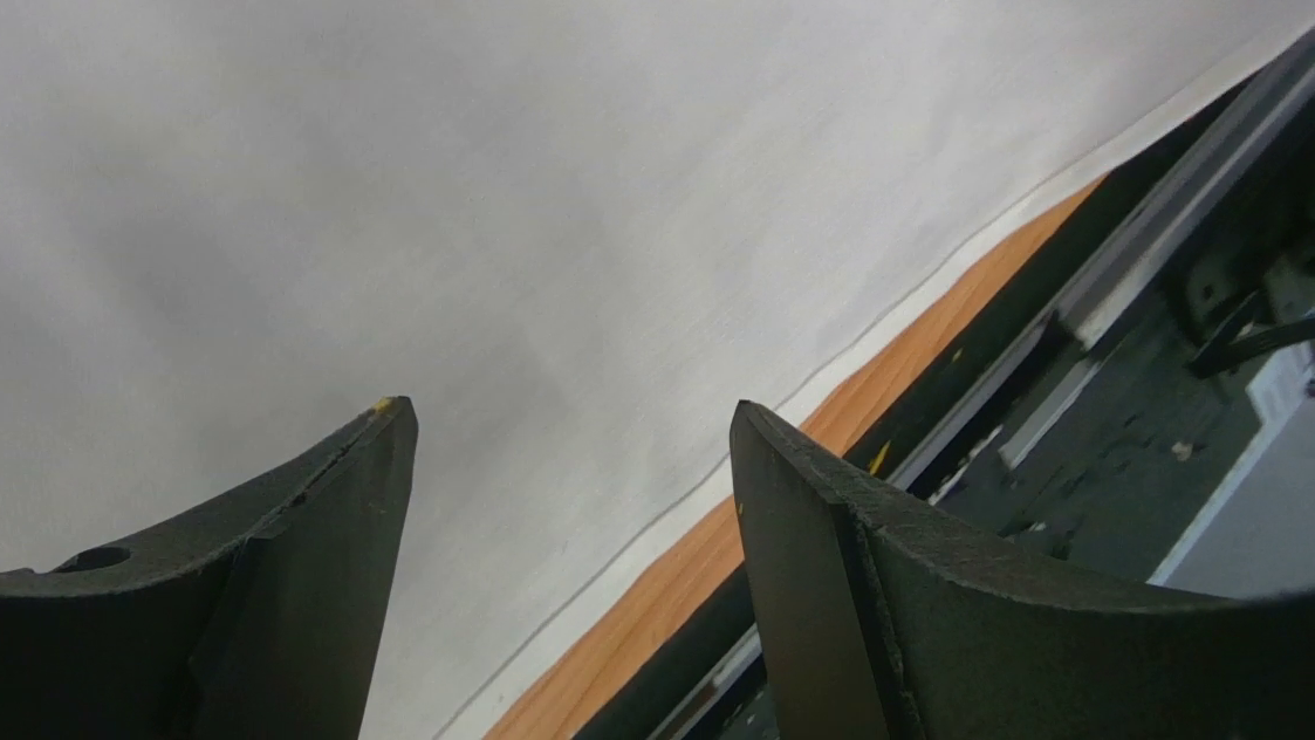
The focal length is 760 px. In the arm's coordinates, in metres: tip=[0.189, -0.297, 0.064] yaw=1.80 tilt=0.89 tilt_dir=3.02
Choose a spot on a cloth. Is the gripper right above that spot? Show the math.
Cloth: at (547, 164)
Going straight down, the gripper lands at: (499, 389)
Error right in the picture: about 0.011 m
Error up in the picture: about 0.057 m
Picture right, in the arm's axes = (cos(yaw), sin(yaw)) = (cos(1.80), sin(1.80)) = (-0.227, 0.974)
Picture up, in the arm's axes = (-sin(yaw), cos(yaw)) = (-0.974, -0.227)
Move = error right * picture right + error up * picture up = 0.011 * (-0.227, 0.974) + 0.057 * (-0.974, -0.227) = (-0.058, -0.002) m
Target = tip + move = (0.189, -0.297) + (-0.058, -0.002) = (0.131, -0.299) m
Distance to move = sqrt((-0.058)^2 + (-0.002)^2) = 0.058 m
Lined up (within 0.02 m)? 0.058 >= 0.02, so no
